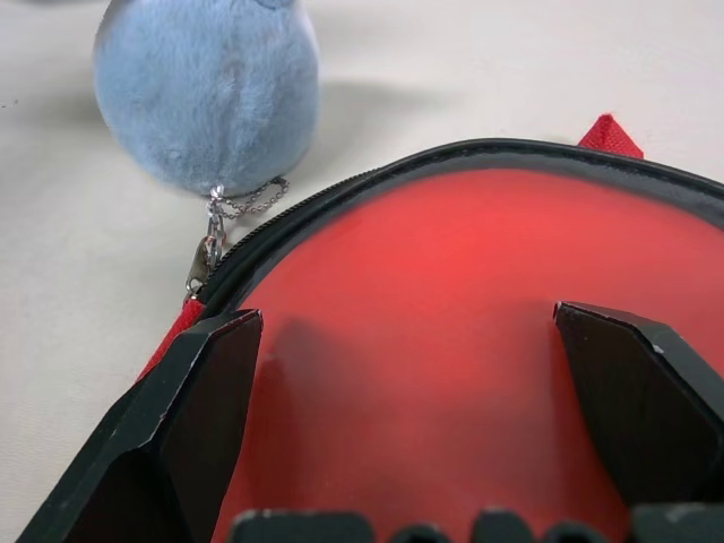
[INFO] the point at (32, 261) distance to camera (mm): 149
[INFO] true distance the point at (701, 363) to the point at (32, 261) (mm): 182
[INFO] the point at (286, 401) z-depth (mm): 100
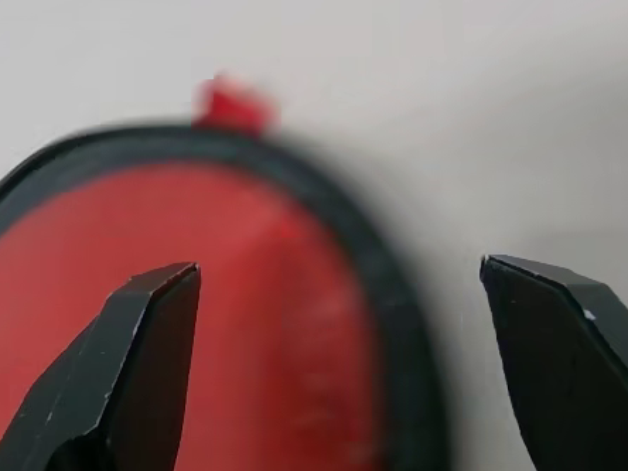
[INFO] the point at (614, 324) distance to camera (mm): 74
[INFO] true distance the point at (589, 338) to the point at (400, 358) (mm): 50
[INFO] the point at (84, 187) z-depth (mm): 175
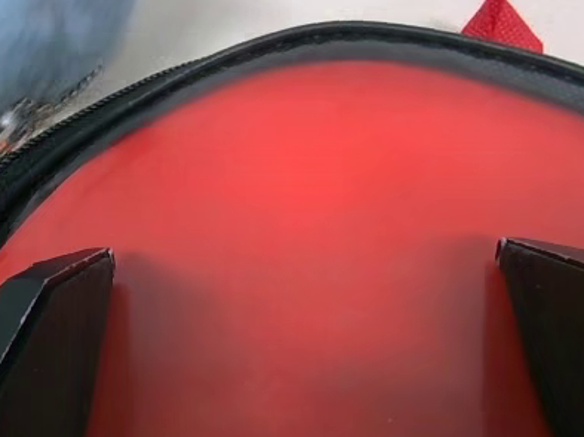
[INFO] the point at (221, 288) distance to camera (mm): 104
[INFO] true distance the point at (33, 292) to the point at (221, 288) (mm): 38
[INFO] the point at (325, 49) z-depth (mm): 141
